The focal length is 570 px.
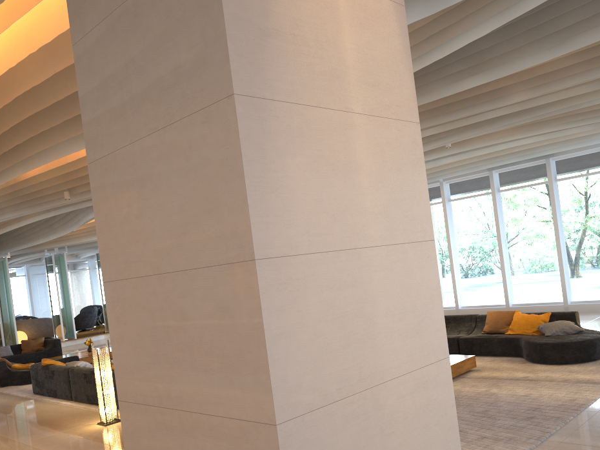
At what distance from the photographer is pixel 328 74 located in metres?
2.59

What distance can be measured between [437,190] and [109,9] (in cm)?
1311

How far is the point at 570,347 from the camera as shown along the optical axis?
7.61m

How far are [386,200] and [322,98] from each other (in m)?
0.58

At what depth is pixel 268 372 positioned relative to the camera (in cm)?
212

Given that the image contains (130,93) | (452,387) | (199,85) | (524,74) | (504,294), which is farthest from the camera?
(504,294)

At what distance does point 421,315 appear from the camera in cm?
285

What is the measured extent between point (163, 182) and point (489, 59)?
4.54 metres

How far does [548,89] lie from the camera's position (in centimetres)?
682

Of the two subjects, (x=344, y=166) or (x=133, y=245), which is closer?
(x=344, y=166)

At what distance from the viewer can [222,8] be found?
2.21 meters

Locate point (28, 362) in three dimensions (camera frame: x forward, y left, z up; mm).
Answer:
(16236, 7704, -3907)

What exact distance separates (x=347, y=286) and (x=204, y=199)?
2.34 ft

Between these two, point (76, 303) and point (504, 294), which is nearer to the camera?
point (504, 294)

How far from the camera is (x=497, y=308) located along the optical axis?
13764mm

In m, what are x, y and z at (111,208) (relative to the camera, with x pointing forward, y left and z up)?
(2.91, 0.95, 0.08)

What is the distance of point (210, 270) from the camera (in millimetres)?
2341

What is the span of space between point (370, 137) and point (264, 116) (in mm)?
658

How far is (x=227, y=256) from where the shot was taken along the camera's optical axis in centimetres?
226

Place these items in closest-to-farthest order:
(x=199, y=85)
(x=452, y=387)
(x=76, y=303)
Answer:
(x=199, y=85), (x=452, y=387), (x=76, y=303)

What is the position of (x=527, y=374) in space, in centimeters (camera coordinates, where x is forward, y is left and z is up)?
(738, -301, -198)

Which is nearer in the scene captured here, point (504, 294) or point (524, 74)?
point (524, 74)

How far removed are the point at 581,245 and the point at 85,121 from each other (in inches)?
475
